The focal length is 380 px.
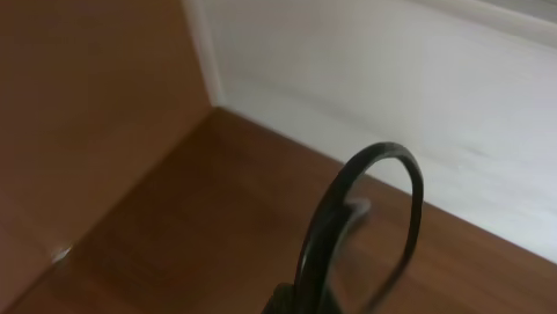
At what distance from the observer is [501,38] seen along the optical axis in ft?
1.367

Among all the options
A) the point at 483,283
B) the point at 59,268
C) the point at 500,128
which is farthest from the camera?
the point at 59,268

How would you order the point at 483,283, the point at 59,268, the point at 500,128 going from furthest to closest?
the point at 59,268 → the point at 483,283 → the point at 500,128

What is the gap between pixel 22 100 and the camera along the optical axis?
0.523m

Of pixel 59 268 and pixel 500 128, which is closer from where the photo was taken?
pixel 500 128

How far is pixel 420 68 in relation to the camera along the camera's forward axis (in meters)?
0.508

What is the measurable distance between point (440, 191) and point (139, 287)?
53.7cm

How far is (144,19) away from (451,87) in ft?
1.590

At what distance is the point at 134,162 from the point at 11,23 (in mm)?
303

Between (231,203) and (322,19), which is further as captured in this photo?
(231,203)

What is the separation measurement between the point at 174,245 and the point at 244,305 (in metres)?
0.168

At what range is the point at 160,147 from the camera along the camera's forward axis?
77.0 cm

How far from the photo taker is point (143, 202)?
2.375ft

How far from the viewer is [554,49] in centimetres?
38.9

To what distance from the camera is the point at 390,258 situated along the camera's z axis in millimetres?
625

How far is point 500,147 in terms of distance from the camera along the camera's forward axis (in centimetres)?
51.3

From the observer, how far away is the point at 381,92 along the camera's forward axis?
1.891ft

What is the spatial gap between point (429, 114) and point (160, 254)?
0.497 m

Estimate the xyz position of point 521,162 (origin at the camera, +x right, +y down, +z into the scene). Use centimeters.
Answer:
(35.0, 0.8, 51.0)

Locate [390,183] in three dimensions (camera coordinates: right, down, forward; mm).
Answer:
(219, 52, 716)

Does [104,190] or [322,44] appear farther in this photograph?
[104,190]

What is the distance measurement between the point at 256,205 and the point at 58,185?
318 millimetres

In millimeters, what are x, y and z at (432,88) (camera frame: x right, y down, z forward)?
(218, -96, 517)
